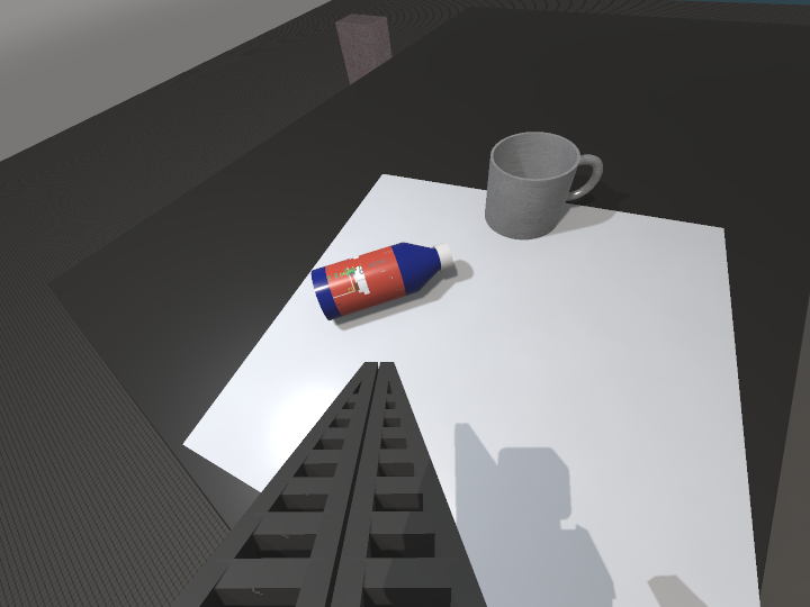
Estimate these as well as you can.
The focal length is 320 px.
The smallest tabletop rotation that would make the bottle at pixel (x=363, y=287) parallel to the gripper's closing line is 17 degrees.
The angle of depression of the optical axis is 55 degrees.
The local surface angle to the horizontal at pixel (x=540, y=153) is 90 degrees.
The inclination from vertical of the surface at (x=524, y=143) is 0 degrees.
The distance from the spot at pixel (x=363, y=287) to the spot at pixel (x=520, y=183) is 19 cm.
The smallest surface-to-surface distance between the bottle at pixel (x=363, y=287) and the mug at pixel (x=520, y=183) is 8 cm.
